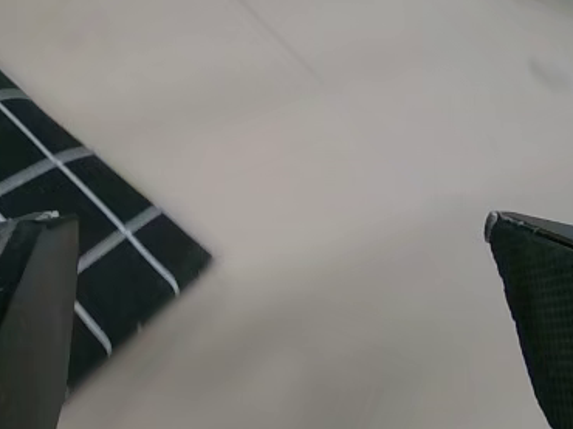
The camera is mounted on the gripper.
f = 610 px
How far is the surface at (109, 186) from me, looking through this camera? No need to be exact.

241 mm.

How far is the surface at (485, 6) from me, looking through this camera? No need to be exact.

428 mm.

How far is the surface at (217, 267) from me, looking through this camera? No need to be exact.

253 mm.

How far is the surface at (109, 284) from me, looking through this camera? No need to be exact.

217 mm.

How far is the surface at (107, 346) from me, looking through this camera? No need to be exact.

207 mm.

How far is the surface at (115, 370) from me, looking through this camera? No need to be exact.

218 mm.

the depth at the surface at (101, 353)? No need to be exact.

206 mm.

